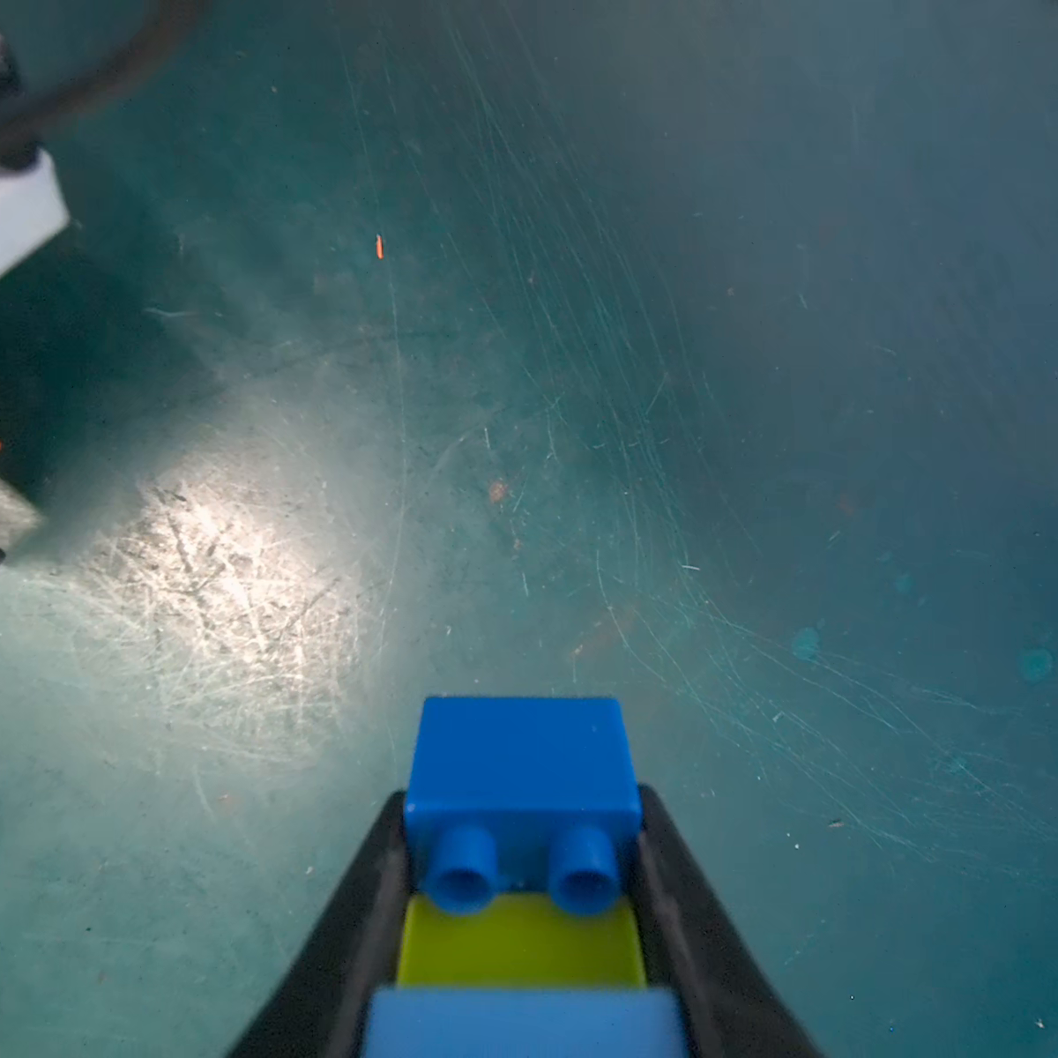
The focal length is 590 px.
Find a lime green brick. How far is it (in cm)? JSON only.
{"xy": [517, 945], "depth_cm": 7.9}
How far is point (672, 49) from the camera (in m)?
0.179
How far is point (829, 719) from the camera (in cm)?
25.5
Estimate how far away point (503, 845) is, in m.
0.081
